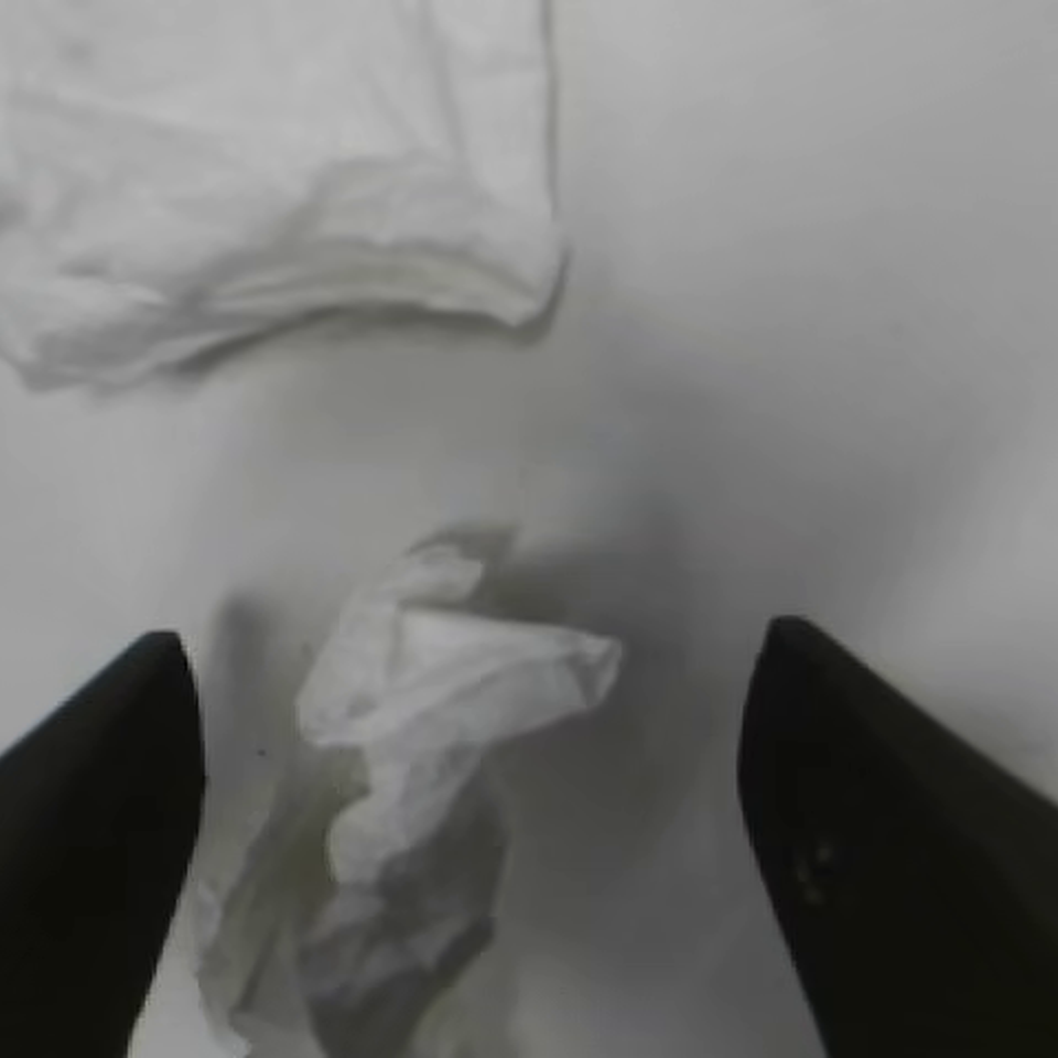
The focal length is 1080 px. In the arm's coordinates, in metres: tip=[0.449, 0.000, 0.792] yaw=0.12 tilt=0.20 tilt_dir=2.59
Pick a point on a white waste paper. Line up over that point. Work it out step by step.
White waste paper: at (179, 177)
Where the gripper would land: (474, 715)
Offset right in the image ~ -0.027 m
Offset up in the image ~ 0.058 m
Image right, in the arm's axes = (cos(yaw), sin(yaw)) = (cos(0.12), sin(0.12)) = (0.993, 0.120)
Image up, in the arm's axes = (-sin(yaw), cos(yaw)) = (-0.120, 0.993)
Move = offset right * image right + offset up * image up = -0.027 * (0.993, 0.120) + 0.058 * (-0.120, 0.993) = (-0.034, 0.054) m
Goal = tip + move = (0.449, 0.000) + (-0.034, 0.054) = (0.415, 0.054) m
Distance to move = sqrt((-0.034)**2 + 0.054**2) = 0.064 m
Lined up already (within 0.02 m)? 0.064 >= 0.02, so no
